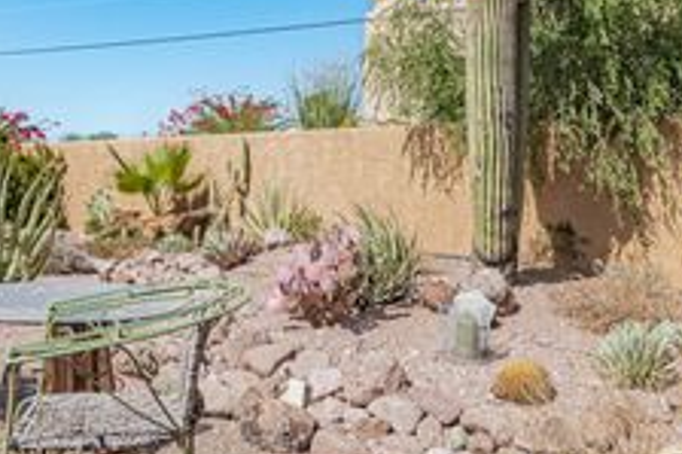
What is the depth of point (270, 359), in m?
4.29
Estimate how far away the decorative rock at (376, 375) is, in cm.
387.1
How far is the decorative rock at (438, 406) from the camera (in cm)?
362.8
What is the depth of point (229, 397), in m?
3.97
